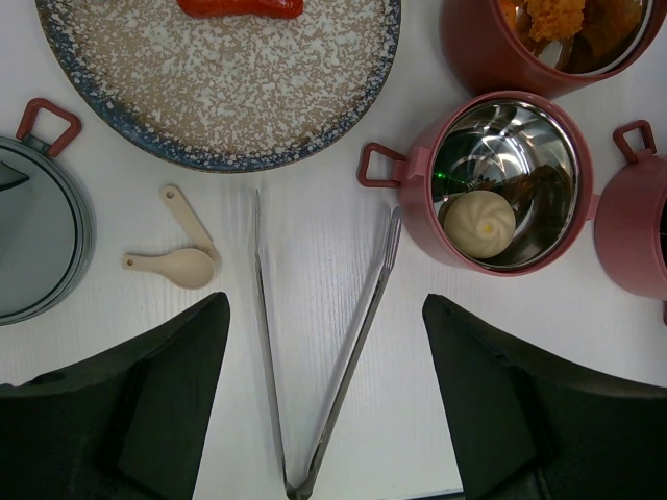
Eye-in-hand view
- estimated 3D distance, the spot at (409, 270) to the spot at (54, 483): 329 mm
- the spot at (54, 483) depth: 60 mm
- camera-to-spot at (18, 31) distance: 303 mm
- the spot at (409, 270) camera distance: 370 mm
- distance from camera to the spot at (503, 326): 391 mm
